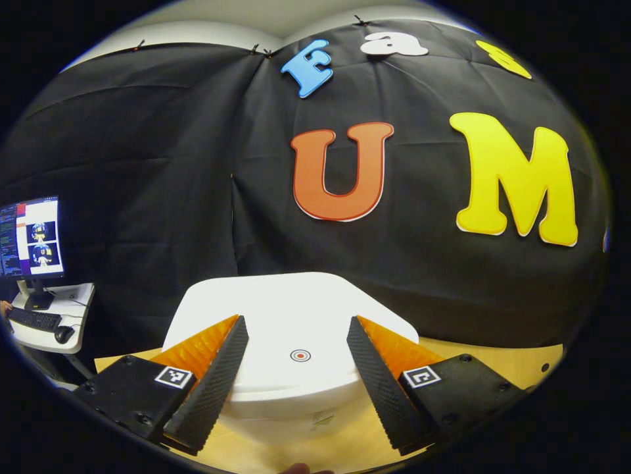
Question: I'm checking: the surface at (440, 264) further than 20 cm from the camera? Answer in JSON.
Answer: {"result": true}

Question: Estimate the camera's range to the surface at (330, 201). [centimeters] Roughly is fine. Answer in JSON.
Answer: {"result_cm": 55}

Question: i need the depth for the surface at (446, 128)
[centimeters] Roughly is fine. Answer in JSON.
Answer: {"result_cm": 34}

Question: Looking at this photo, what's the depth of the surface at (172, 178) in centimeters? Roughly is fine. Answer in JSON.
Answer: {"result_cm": 59}

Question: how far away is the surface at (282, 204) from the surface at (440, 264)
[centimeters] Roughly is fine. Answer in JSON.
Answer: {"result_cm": 49}

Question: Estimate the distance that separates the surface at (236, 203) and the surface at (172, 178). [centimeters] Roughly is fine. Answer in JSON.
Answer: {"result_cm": 27}

